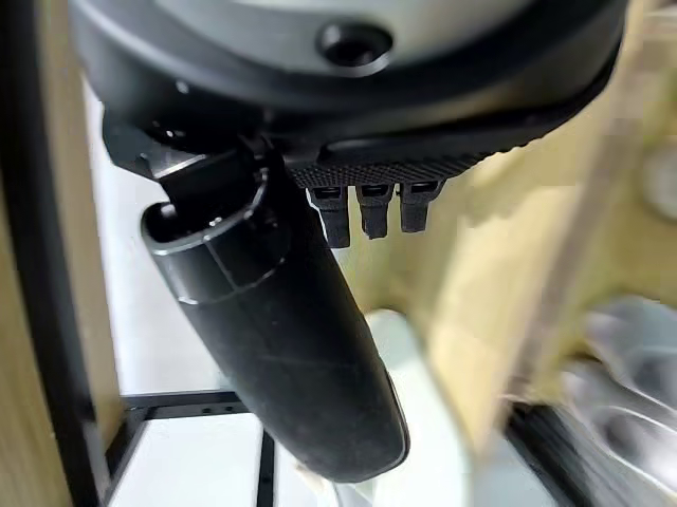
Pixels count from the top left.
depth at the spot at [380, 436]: 8.7 cm
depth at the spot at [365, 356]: 8.7 cm
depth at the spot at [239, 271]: 6.4 cm
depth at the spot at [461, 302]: 29.0 cm
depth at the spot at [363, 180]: 8.1 cm
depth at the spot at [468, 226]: 28.3 cm
